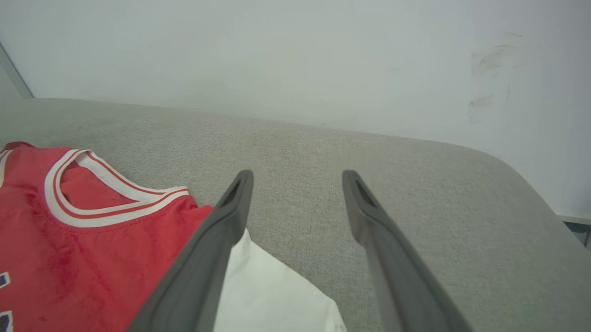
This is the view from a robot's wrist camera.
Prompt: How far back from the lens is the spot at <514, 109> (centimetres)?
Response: 50.8 centimetres, roughly.

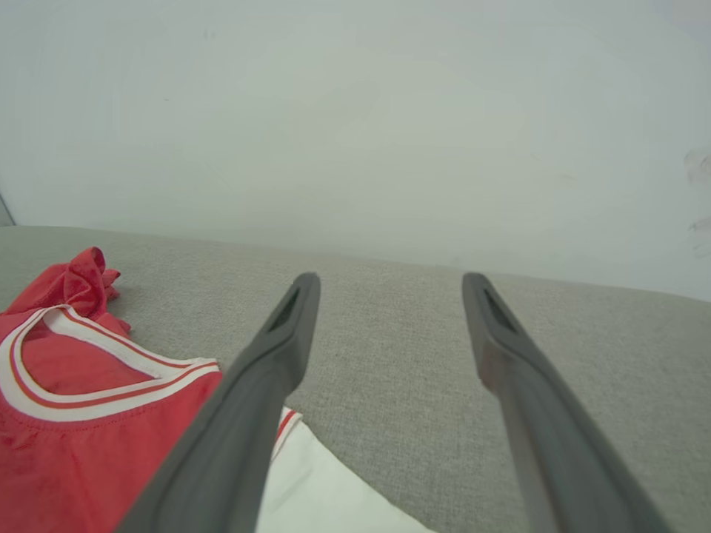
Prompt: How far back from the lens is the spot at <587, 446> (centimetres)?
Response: 5.8 centimetres, roughly.

